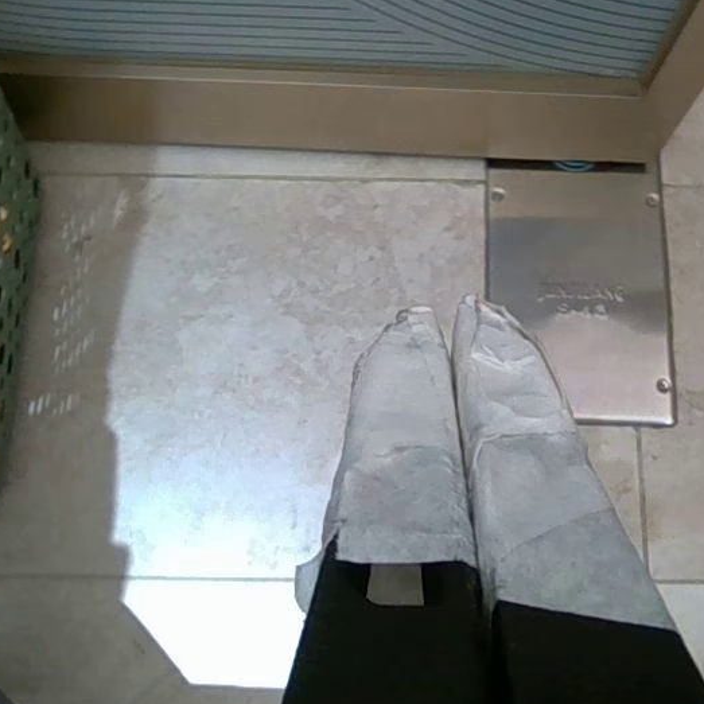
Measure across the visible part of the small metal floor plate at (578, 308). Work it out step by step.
Real size ≈ 22.3 cm
Opposite edges: (568, 162), (586, 422)
Size in pixels = √((586 − 568)² + (422 − 162)²) = 261 px
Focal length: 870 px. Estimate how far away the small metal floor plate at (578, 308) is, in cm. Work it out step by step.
Distance from the camera = focal length × real size / size in pixels = 870 × 22.3 / 261 = 74.3 cm
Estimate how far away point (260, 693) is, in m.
0.643
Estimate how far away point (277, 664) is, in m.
0.652
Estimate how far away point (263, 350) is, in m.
0.695
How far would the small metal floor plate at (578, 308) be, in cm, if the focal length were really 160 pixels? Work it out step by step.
Distance from the camera = focal length × real size / size in pixels = 160 × 22.3 / 261 = 13.7 cm
